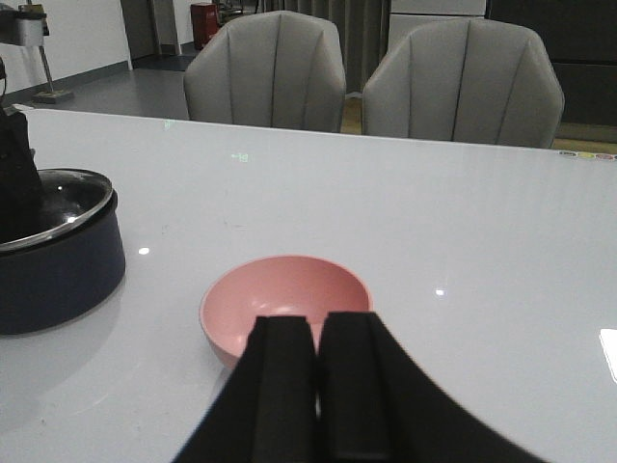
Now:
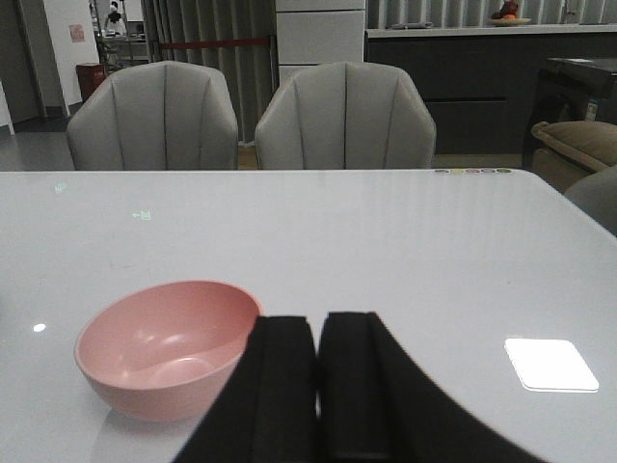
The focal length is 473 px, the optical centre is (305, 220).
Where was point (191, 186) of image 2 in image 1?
[298, 148]
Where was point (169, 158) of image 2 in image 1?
[274, 113]
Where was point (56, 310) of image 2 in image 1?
[177, 261]
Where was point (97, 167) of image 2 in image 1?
[209, 115]
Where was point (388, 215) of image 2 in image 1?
[501, 200]
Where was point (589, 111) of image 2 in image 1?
out of view
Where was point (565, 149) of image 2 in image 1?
out of view
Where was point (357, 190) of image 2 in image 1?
[468, 167]
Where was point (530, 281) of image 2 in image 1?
out of view
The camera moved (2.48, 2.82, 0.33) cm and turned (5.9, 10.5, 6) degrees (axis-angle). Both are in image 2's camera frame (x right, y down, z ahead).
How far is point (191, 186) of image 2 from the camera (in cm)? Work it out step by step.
Match in image 1: (298, 148)
Lens distortion: small
Corrected for the turn = (298, 148) rotated by (-5.9, -10.5, -6) degrees = (206, 202)
Parallax in y = 202 − 186 = 16 px
Pixels from centre = 202 − 220 = -18 px
Depth = (focal length × move down − pixels from centre × move ahead) / parallax = (473 × 2.82 − (-18) × 0.33) / 16 = (1333.86 − (-5.94)) / 16 = 1339.8 / 16 = 83.7 cm
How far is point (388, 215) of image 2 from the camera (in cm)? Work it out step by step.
Match in image 1: (501, 200)
Lens distortion: small
Corrected for the turn = (501, 200) rotated by (-5.9, -10.5, -6) degrees = (405, 234)
Parallax in y = 234 − 215 = 19 px
Pixels from centre = 234 − 220 = 14 px
Depth = (focal length × move down − pixels from centre × move ahead) / parallax = (473 × 2.82 − 14 × 0.33) / 19 = (1333.86 − 4.62) / 19 = 1329.24 / 19 = 70.0 cm
